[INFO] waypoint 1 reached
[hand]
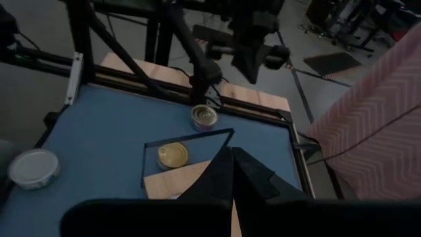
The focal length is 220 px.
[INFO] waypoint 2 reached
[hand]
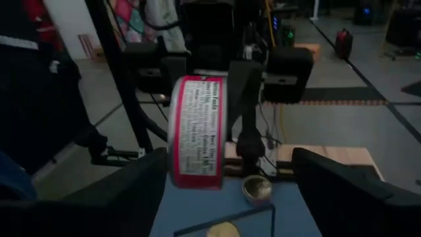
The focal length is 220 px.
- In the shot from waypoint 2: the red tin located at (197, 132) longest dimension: 2.5 in.
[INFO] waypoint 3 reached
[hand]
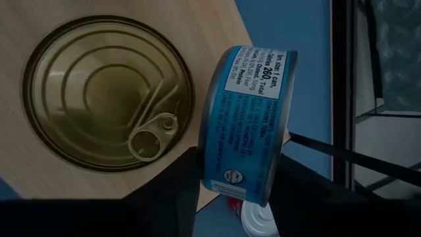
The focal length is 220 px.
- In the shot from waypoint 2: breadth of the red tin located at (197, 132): 1.2 in.
